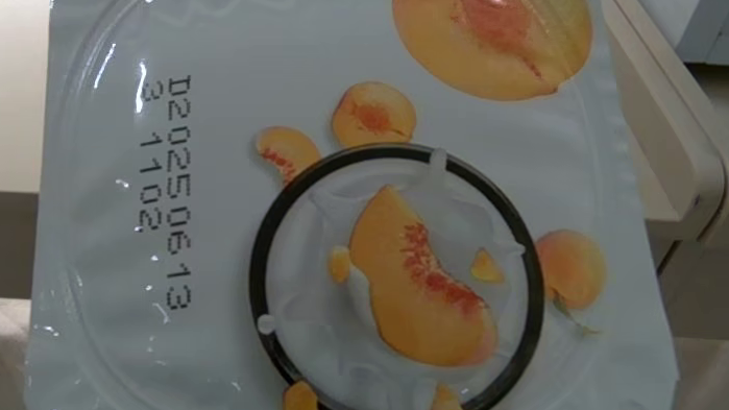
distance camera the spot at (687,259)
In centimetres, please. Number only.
39.9

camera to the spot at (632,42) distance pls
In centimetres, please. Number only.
45.8

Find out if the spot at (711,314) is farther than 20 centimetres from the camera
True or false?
True

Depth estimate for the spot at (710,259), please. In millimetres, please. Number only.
398

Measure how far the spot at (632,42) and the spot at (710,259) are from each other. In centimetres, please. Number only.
14.4

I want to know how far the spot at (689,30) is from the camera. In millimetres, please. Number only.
455

